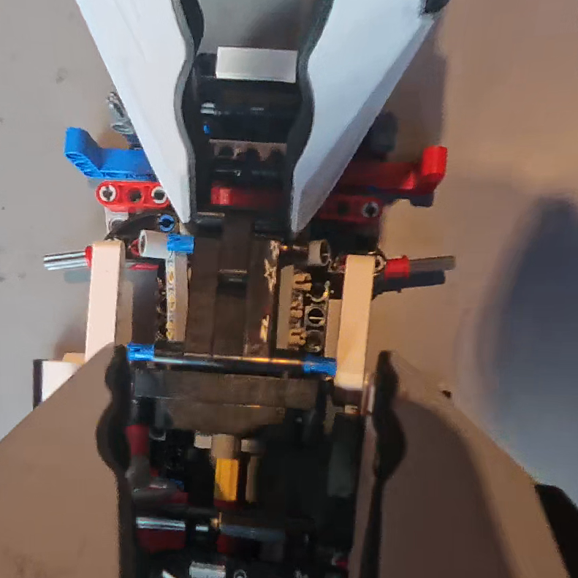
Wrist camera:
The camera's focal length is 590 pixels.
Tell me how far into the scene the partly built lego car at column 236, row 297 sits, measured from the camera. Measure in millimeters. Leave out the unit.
163

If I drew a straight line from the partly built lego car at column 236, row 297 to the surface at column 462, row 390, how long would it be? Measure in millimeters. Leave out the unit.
92

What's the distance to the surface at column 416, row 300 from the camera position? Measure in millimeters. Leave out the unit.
210

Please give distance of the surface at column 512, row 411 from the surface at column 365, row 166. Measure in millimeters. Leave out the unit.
96

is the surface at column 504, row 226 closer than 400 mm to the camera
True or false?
True

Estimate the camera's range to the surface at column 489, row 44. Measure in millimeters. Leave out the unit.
222

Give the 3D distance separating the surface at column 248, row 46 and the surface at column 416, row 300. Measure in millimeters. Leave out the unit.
104

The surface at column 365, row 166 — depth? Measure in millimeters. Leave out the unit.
196

